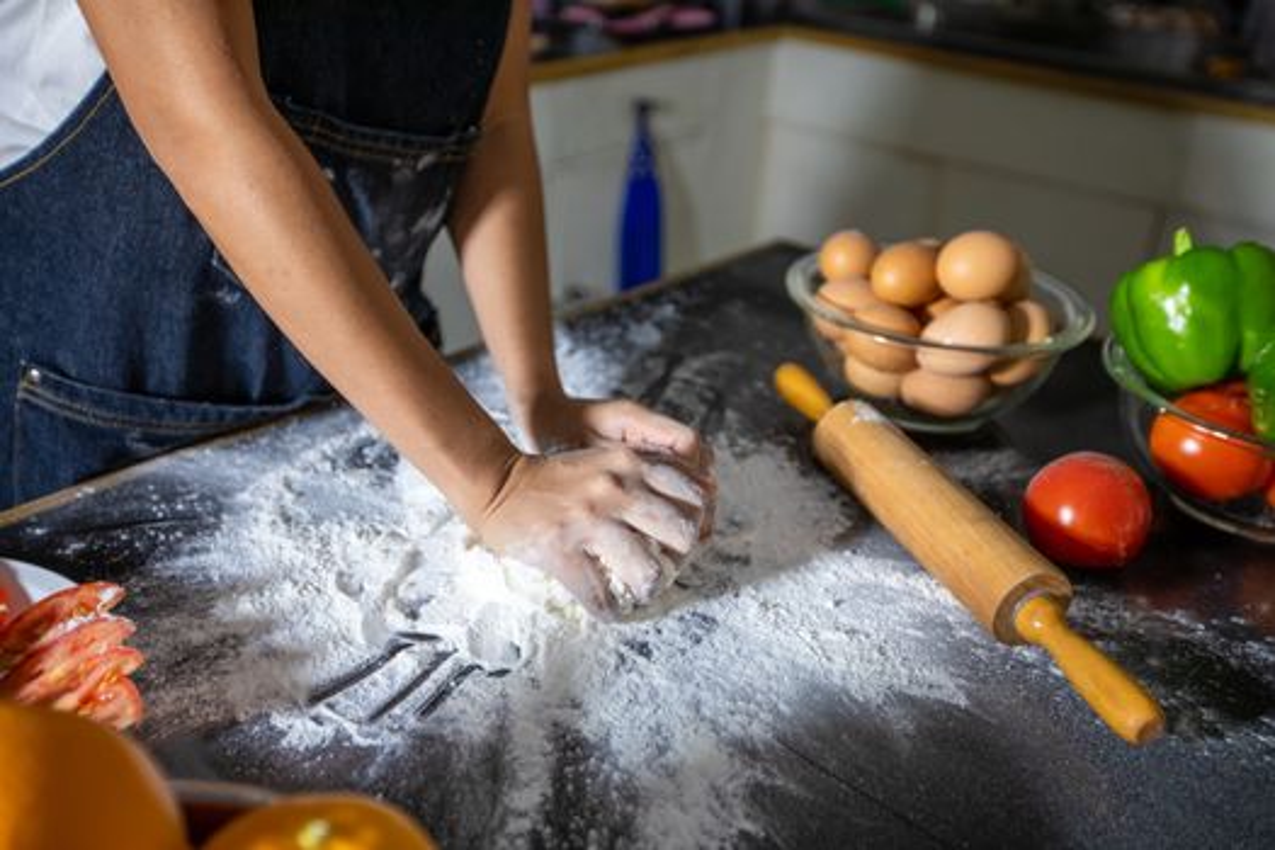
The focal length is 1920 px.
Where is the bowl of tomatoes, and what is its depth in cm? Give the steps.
Position in the image: (1200, 448)
Edges: (1103, 348), (1273, 542)
Size in the image = √((1273 - 1103)² + (542 - 348)²) = 258 px
Actual size ≈ 14.8 cm
Depth = focal length · actual size / size in the image = 1920 · 14.8 / 258 = 110.1 cm
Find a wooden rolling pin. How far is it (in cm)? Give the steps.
Position in the image: (965, 550)
Edges: (780, 370), (1154, 734)
Size in the image = √((1154 - 780)² + (734 - 370)²) = 522 px
Actual size ≈ 27.6 cm
Depth = focal length · actual size / size in the image = 1920 · 27.6 / 522 = 101.5 cm
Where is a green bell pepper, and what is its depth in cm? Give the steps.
Position in the image: (1181, 316)
Edges: (1171, 392), (1188, 234)
Size in the image = √((1188 - 1171)² + (392 - 234)²) = 159 px
Actual size ≈ 9.2 cm
Depth = focal length · actual size / size in the image = 1920 · 9.2 / 159 = 111.1 cm
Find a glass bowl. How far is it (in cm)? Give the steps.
Position in the image: (938, 392)
Edges: (819, 350), (1079, 343)
Size in the image = √((1079 - 819)² + (350 - 343)²) = 260 px
Actual size ≈ 16.1 cm
Depth = focal length · actual size / size in the image = 1920 · 16.1 / 260 = 118.9 cm
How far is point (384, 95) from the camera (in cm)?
117.4
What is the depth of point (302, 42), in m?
1.117
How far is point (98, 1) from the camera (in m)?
0.951
